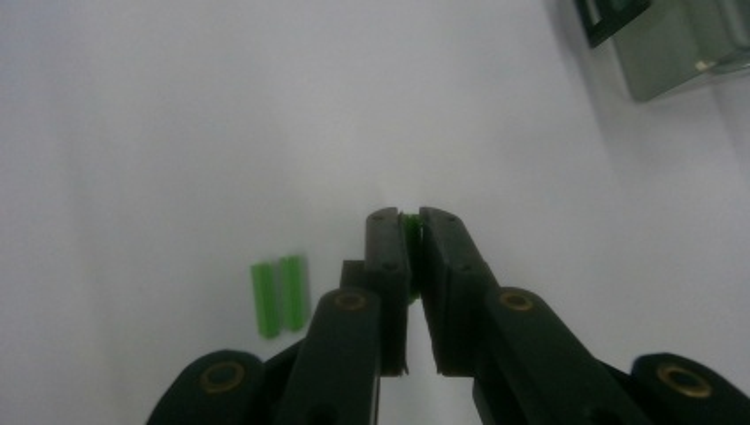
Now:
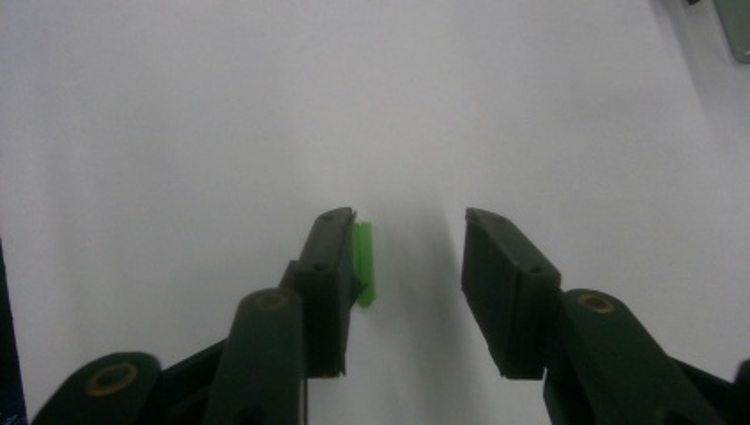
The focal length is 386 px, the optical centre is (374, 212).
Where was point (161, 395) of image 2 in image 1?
on the gripper
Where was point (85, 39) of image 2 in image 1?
[40, 92]
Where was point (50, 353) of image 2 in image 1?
[19, 378]
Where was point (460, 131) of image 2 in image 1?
[383, 170]
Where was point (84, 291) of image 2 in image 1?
[48, 322]
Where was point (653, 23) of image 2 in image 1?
[560, 65]
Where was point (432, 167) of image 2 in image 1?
[358, 203]
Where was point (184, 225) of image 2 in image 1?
[137, 261]
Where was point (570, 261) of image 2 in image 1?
hidden
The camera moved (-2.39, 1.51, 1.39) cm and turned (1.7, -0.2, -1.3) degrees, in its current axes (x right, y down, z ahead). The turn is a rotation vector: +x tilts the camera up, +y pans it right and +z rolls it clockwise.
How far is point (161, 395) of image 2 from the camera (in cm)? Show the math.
Match in image 1: it moves with the camera, so can't triangulate
Estimated depth ≈ 5.7 cm
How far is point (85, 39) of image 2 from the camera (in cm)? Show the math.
Match in image 1: (40, 92)
Lens distortion: small
Without the rotation = (40, 92) rotated by (-1.7, 0.2, 1.3) degrees = (48, 97)
Disparity in y = 97 − 39 = 58 px
Pixels from centre = 97 − 212 = -115 px
Depth = (focal length × move down − pixels from centre × move ahead) ÷ disparity = (386 × 1.51 − (-115) × 1.39) ÷ 58 = (582.86 − (-159.85)) ÷ 58 = 742.71 ÷ 58 = 12.8 cm
